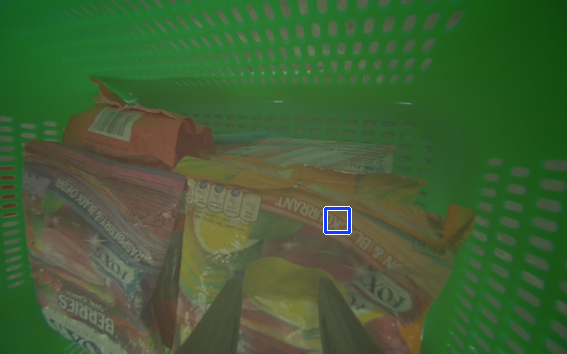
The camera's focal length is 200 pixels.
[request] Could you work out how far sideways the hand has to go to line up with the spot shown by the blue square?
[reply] Right by 2.3 cm
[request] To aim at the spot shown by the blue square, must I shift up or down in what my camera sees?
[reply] Up
